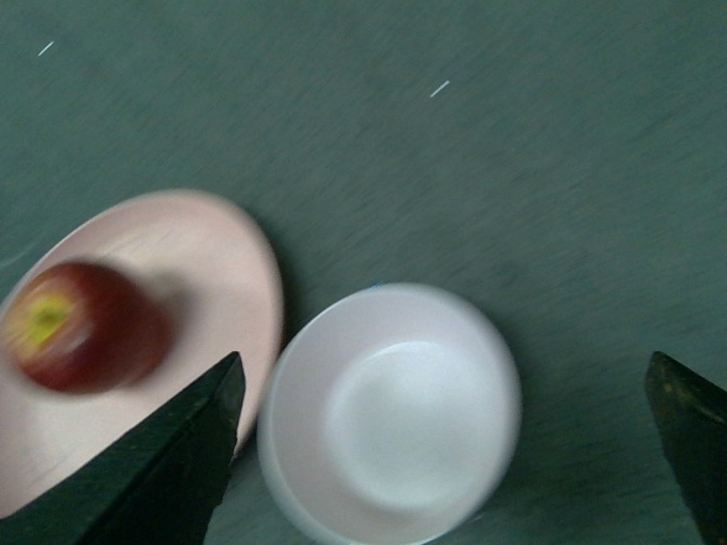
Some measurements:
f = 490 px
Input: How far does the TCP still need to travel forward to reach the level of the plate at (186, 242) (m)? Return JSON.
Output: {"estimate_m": 0.238}
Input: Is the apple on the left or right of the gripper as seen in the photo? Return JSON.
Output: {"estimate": "left"}
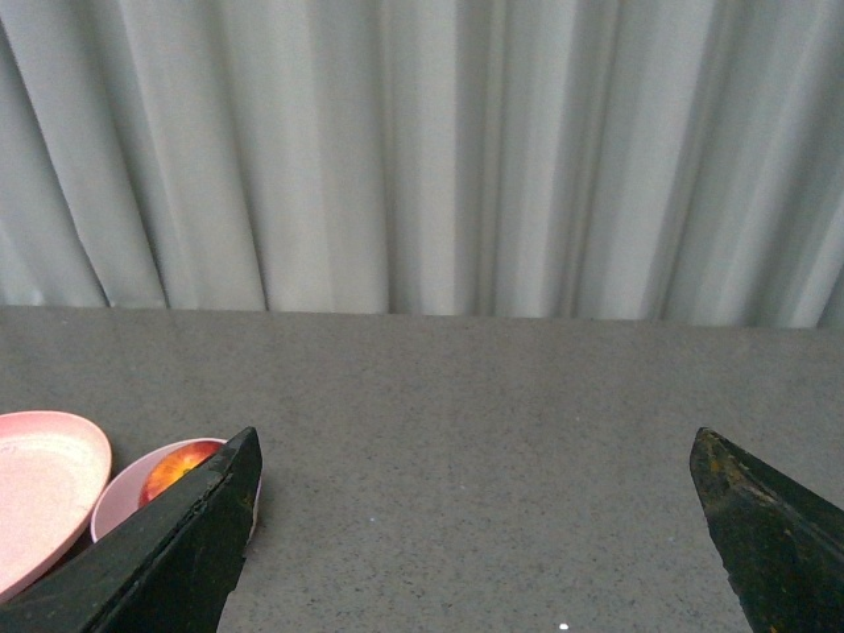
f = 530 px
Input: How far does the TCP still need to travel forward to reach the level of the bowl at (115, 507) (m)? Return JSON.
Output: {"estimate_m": 0.199}
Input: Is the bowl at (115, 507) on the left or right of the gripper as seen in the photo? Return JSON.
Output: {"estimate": "left"}
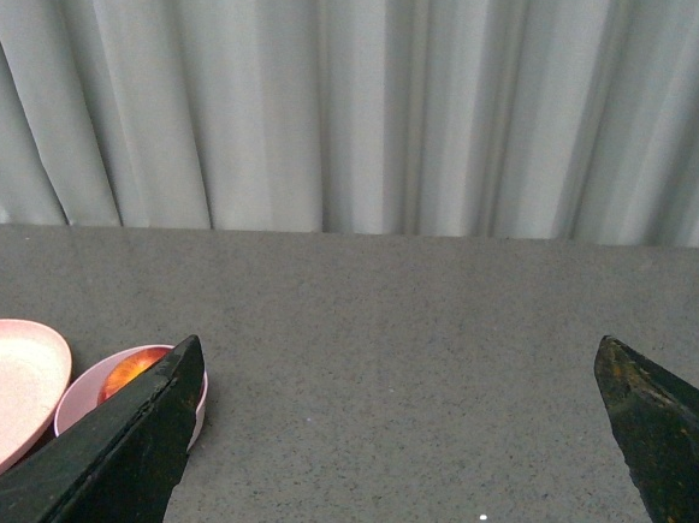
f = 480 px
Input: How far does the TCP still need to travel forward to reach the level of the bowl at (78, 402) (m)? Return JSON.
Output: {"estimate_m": 0.206}
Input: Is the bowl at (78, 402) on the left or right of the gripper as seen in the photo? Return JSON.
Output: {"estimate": "left"}
